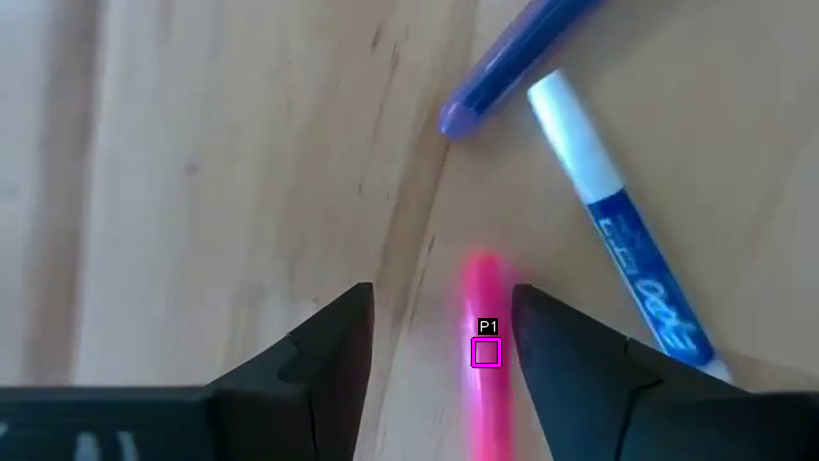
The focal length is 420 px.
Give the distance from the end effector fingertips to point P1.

18 millimeters

